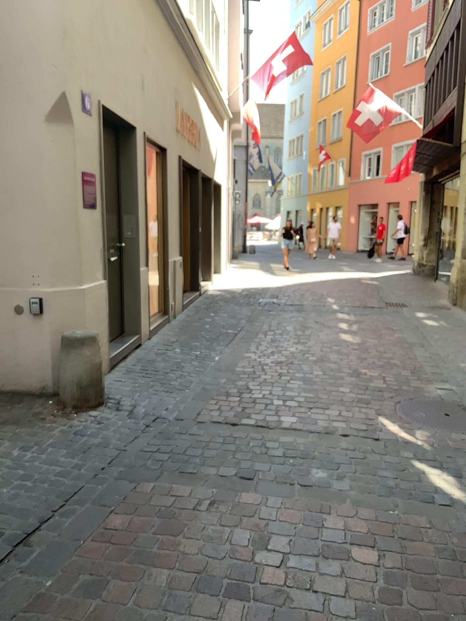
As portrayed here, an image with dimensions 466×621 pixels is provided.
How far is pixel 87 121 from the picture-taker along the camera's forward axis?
13.7 feet

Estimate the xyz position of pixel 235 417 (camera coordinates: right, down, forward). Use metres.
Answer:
(0.01, 0.78, 3.73)

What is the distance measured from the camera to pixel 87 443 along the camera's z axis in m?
3.23

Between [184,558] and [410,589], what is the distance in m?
0.88

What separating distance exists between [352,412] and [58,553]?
7.67 ft

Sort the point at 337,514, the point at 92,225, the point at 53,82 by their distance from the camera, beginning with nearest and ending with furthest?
1. the point at 337,514
2. the point at 53,82
3. the point at 92,225

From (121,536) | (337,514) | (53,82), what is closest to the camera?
(121,536)

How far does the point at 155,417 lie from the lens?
3.70m

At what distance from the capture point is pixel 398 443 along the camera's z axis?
3.32 metres

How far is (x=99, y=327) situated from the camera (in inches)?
176

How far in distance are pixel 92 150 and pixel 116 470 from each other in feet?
8.72

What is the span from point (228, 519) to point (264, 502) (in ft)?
0.79

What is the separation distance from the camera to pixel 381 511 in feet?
8.21

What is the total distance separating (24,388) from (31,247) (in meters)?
1.10

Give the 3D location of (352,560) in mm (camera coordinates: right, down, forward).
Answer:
(479, 1023, 2123)

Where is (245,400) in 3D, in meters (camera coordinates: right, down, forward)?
(0.09, 0.72, 4.09)

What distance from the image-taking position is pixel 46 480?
9.07 feet

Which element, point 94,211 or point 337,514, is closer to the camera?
point 337,514

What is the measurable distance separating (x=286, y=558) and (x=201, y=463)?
964 millimetres

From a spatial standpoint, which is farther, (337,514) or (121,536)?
(337,514)

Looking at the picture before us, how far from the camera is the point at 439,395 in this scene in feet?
14.1

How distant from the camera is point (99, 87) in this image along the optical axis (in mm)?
4547

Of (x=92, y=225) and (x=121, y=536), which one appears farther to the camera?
(x=92, y=225)
